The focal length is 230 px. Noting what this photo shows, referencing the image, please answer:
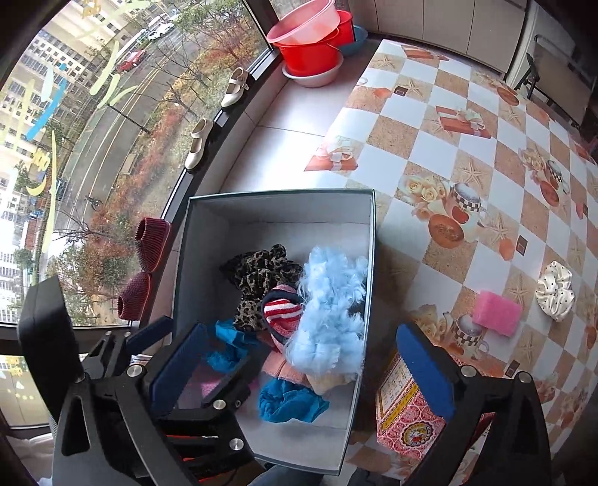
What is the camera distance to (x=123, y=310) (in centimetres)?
73.7

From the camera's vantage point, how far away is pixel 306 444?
208 mm

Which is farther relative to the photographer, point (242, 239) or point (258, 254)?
point (242, 239)

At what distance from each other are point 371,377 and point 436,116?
395 mm

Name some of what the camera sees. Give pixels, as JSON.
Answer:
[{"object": "box", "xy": [368, 262]}]

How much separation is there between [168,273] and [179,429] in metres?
1.005

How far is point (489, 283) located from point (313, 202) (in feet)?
0.824

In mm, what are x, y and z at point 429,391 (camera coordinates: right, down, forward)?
(50, 53, 68)

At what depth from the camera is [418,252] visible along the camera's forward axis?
26.0 cm

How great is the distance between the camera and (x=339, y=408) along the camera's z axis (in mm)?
248

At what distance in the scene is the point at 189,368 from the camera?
85mm

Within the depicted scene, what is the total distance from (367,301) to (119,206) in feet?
8.030

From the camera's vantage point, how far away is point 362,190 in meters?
0.191

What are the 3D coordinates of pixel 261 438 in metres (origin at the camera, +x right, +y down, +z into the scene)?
(-0.049, 0.220, 0.210)

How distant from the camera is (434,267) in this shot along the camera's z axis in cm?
25.2

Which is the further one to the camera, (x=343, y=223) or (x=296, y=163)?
(x=296, y=163)

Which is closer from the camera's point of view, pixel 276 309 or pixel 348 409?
pixel 276 309

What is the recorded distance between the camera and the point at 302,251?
298mm
